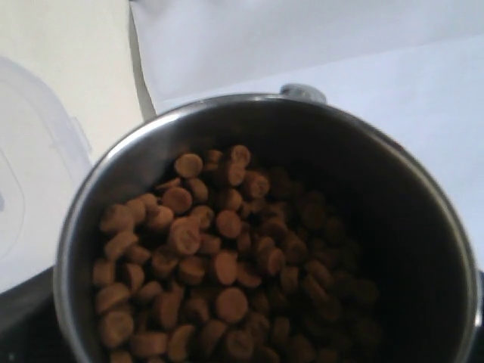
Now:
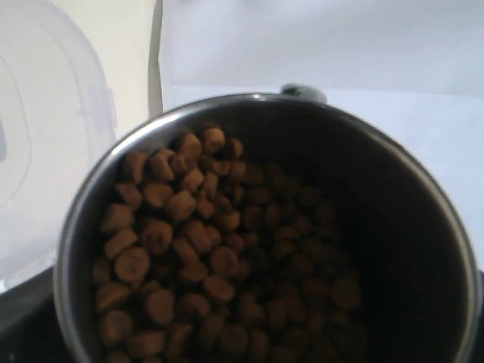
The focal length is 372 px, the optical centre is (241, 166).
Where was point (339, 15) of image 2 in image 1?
out of view
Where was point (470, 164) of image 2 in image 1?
[469, 105]
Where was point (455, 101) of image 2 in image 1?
[439, 46]
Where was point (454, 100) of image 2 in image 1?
[438, 44]
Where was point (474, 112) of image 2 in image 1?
[460, 51]
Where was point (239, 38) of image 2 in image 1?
[214, 38]
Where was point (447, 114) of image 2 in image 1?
[434, 61]
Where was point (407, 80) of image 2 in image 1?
[386, 37]
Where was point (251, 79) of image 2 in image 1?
[235, 75]
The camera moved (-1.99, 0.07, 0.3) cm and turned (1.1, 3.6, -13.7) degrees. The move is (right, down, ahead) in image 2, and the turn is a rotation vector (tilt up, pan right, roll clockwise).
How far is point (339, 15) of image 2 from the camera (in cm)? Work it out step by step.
In image 1: out of view, so can't triangulate
Depth by eye ≈ 36.3 cm
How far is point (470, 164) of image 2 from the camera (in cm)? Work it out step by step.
In image 1: (469, 105)
Lens distortion: small
Without the rotation = (469, 105) rotated by (-1.1, -3.6, 13.7) degrees = (445, 165)
Shift in x = 445 - 470 = -25 px
Pixels from centre = 445 - 241 = 204 px
Depth = (focal length · move right - pixels from centre · move ahead) / shift = (372 · (-1.99) - 204 · 0.3) / (-25) = (-740.28 - 61.2) / (-25) = -801.48 / (-25) = 32.1 cm
